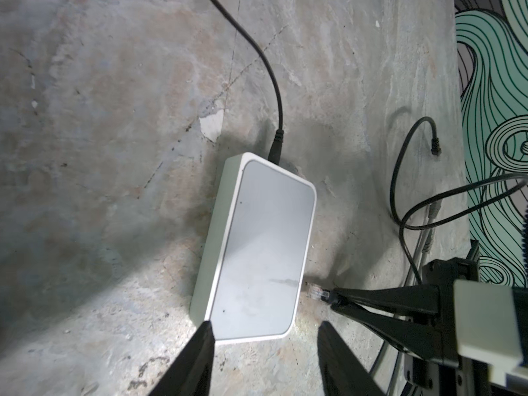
the black power lead at pixel 275,149 sideways distance from gripper (inches) = right 0.3
Up/down to aim the jaws at the black power lead at pixel 275,149 (camera frame) = up
depth reading for the black power lead at pixel 275,149 (inches) = 6.1
